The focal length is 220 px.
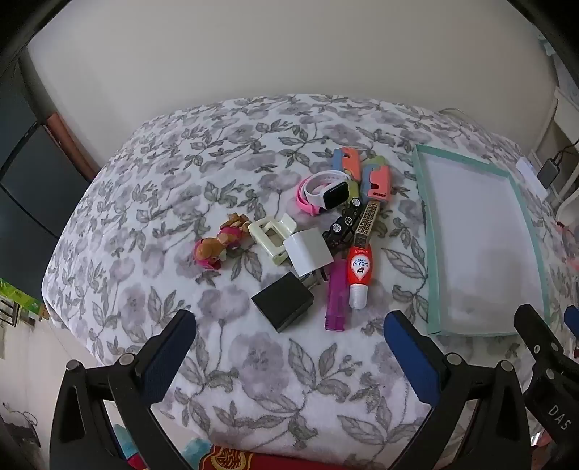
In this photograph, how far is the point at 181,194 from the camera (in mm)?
344

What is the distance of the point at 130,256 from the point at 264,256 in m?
0.23

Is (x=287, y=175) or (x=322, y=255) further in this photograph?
(x=287, y=175)

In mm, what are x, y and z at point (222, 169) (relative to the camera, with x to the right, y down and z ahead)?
(-112, -134, 351)

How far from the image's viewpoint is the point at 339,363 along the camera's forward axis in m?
0.20

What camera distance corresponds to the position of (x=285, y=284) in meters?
0.22

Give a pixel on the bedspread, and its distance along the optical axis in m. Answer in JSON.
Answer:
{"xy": [253, 362], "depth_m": 0.209}

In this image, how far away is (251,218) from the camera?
298 mm

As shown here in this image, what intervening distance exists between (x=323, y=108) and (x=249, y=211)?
1.033 ft

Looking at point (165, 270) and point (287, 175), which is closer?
point (165, 270)

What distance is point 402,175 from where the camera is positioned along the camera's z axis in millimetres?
300

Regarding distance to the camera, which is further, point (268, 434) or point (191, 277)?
point (191, 277)

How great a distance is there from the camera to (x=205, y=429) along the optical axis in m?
0.17

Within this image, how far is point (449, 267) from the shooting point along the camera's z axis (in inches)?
8.71

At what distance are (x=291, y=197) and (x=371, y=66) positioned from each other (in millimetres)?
424

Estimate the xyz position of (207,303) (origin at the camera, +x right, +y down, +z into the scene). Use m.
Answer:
(-0.096, 0.067, 0.247)

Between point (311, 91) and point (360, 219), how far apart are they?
1.474ft

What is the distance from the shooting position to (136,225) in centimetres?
33.2
